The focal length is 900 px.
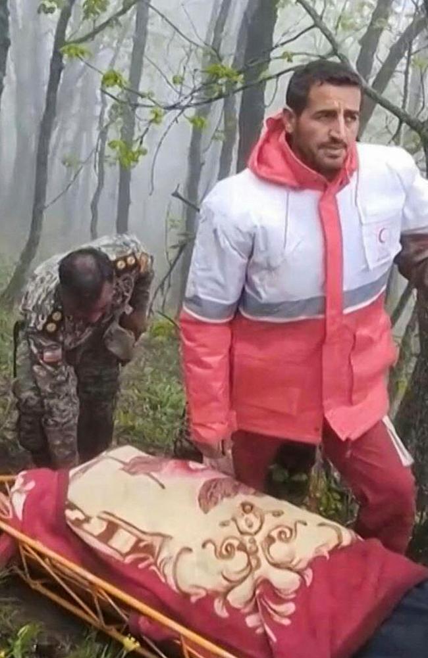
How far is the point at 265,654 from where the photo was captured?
2.23 metres

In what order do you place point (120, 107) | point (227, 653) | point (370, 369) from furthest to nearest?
point (120, 107) > point (370, 369) > point (227, 653)

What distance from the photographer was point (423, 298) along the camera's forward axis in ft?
9.46

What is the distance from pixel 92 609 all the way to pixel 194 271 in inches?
38.6

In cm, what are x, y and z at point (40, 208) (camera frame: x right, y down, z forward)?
(-137, -96, 711)

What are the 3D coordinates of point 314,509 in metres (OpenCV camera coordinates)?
(0.38, 0.68, 3.37)

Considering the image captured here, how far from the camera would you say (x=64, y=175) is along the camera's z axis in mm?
9102

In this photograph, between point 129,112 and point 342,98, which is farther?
point 129,112

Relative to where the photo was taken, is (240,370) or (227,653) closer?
(227,653)

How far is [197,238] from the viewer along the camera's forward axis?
2.43m

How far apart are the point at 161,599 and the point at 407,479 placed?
79cm

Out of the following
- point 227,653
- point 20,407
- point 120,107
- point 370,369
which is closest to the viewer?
point 227,653

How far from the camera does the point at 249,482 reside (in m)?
2.87

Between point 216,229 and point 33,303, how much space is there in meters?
1.03

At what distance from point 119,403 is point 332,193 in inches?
104

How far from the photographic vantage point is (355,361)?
2.54 meters

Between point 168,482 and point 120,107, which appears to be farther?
point 120,107

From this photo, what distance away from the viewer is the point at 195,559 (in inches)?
95.3

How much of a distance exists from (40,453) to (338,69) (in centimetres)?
183

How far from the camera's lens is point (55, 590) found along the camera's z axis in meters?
2.59

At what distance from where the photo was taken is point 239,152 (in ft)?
21.1

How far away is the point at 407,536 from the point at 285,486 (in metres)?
0.51

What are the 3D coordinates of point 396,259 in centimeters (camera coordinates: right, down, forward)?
(53, -20, 263)
